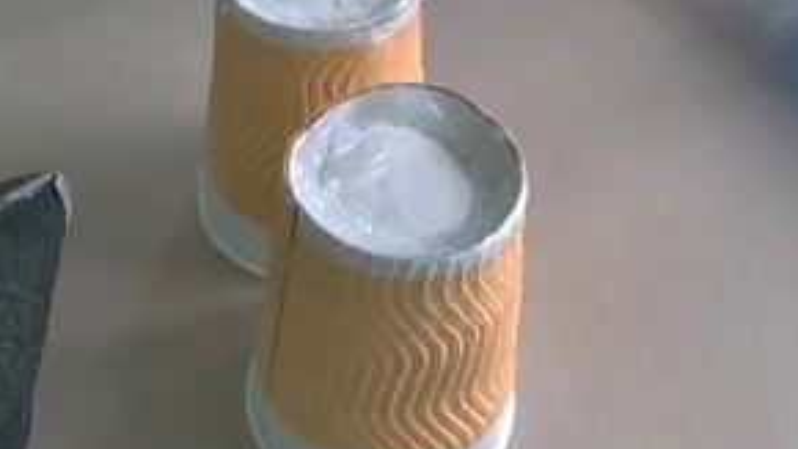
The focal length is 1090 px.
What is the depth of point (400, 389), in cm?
24.2
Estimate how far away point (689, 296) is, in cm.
31.9
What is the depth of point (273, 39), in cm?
27.6
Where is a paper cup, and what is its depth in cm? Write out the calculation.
Pixel: (381, 398)
Opposite edges: (269, 291), (519, 308)
Span in the image = √((519 − 269)² + (308 − 291)²) = 251 px
Real span ≈ 5.7 cm
Depth = focal length × real span / span in the image = 1090 × 5.7 / 251 = 24.8 cm
